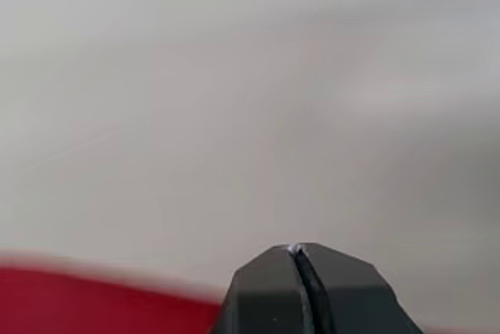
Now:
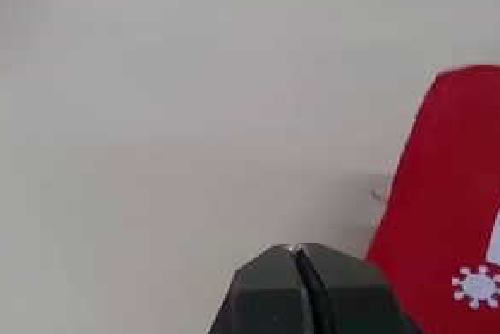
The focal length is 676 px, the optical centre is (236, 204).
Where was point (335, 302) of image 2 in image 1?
on the gripper
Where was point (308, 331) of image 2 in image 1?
on the gripper
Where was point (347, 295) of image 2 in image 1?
on the gripper
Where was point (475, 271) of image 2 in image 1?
out of view
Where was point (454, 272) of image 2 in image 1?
out of view
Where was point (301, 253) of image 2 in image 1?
on the gripper
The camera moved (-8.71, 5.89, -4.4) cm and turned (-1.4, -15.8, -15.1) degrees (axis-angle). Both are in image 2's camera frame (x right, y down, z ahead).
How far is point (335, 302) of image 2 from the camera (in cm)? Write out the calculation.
Same point in image 1: it moves with the camera, so can't triangulate
Depth ≈ 7.2 cm
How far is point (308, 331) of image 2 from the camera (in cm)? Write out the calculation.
Same point in image 1: it moves with the camera, so can't triangulate
Depth ≈ 7.0 cm
